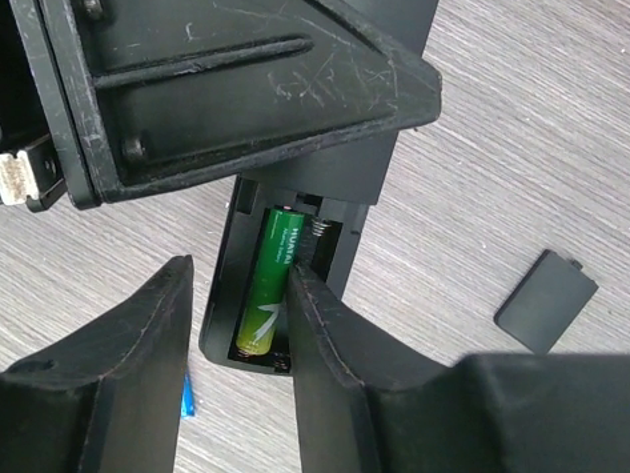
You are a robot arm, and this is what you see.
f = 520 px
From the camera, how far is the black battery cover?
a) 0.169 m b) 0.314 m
b) 0.314 m
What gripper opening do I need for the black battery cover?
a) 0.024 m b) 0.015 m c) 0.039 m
c) 0.039 m
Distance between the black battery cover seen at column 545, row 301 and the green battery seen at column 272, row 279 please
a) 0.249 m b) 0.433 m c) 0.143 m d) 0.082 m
a) 0.249 m
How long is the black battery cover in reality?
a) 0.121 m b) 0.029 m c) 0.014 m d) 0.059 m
d) 0.059 m
